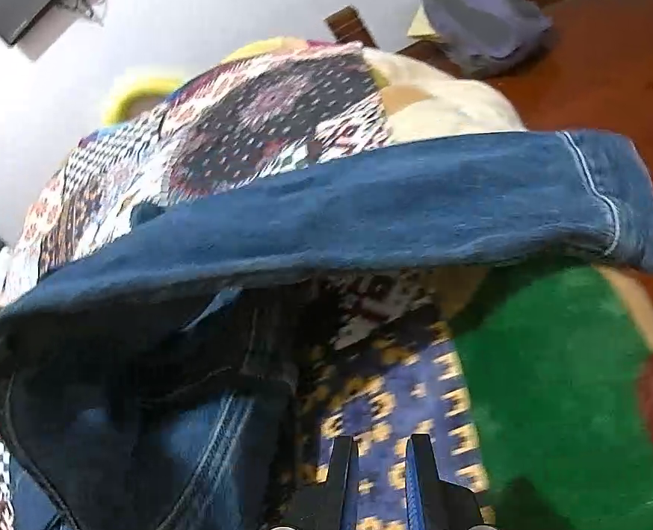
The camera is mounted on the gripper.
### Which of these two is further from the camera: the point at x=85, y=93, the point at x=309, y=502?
point at x=85, y=93

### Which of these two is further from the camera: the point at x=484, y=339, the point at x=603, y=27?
point at x=603, y=27

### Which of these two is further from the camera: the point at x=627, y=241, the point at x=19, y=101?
point at x=19, y=101

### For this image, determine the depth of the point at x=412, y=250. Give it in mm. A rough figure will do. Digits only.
165

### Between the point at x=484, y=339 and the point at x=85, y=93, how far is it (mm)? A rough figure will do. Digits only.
1663

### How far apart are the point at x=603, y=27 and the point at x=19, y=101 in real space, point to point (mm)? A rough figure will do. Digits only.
2022

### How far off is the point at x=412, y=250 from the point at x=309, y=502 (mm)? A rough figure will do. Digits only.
102

